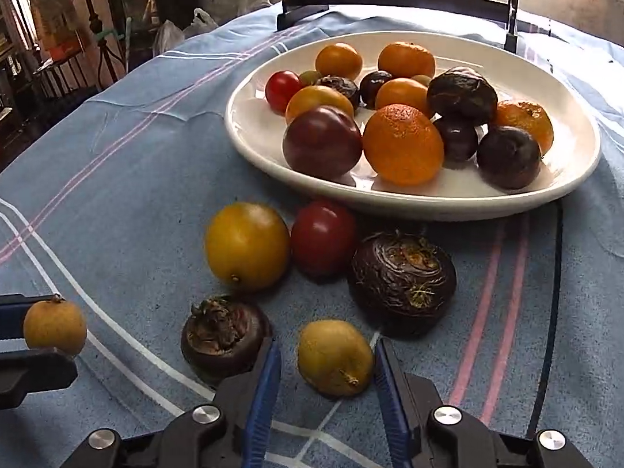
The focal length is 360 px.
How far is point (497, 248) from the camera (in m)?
0.161
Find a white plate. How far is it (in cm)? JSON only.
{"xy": [579, 162], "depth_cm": 15.8}
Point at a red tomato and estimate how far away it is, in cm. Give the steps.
Pixel: (323, 235)
Opposite edges: (308, 276), (335, 203)
Apparent size = sqrt((335 - 308)**2 + (276 - 203)**2) = 78 px
Physical size ~ 3.3 cm
Distance from the camera = focal length * physical size / apparent size = 360 * 3.3 / 78 = 15.2 cm
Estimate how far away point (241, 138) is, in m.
0.189
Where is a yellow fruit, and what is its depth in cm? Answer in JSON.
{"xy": [247, 245], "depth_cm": 13.8}
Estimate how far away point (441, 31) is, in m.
0.411
